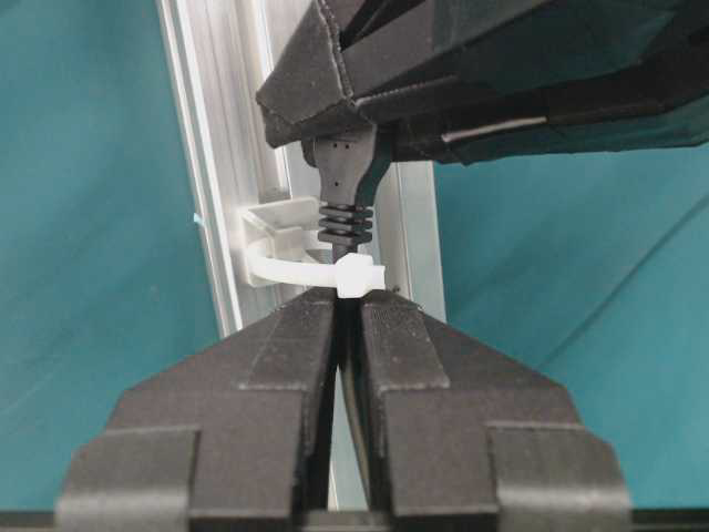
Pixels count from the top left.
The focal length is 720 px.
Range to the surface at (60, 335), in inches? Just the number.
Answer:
7.5
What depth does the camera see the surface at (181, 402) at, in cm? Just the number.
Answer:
8.9
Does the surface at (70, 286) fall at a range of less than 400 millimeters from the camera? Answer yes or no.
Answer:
yes
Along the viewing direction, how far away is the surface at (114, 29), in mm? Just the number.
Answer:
178
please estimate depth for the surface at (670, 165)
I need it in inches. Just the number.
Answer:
10.3
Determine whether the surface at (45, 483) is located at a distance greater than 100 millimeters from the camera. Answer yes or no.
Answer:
yes
